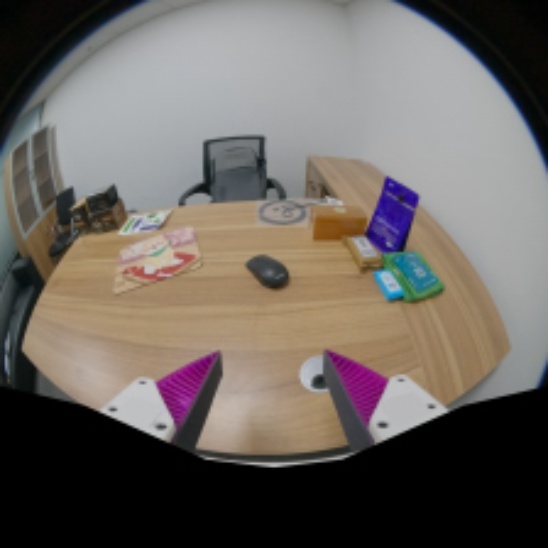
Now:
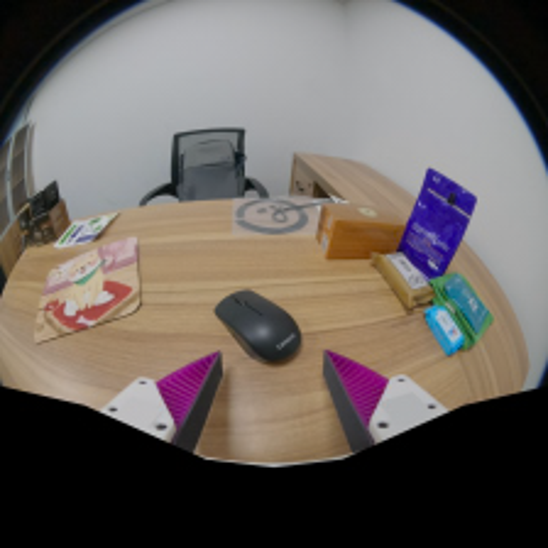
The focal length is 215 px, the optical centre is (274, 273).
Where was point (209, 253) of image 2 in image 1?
[242, 236]
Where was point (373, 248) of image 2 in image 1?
[343, 232]
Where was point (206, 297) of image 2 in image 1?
[241, 259]
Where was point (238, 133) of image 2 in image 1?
[259, 140]
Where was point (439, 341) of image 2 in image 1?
[381, 290]
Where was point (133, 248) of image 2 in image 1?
[191, 233]
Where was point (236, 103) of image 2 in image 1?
[255, 111]
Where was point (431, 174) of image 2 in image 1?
[388, 181]
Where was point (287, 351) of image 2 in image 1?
[281, 280]
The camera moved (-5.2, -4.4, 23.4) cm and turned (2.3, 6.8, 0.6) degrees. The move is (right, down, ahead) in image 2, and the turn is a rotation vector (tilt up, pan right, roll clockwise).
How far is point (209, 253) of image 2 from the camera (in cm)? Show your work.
In image 1: (242, 236)
Lens distortion: small
Without the rotation = (242, 236) rotated by (-2.3, -6.8, -0.6) degrees = (215, 244)
Disparity in y = 244 - 253 = -9 px, too small to triangulate
Depth by eye ≈ 34.4 cm
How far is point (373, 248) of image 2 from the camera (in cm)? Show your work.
In image 1: (343, 232)
Lens distortion: too large to triangulate
Depth by eye ≈ 35.4 cm
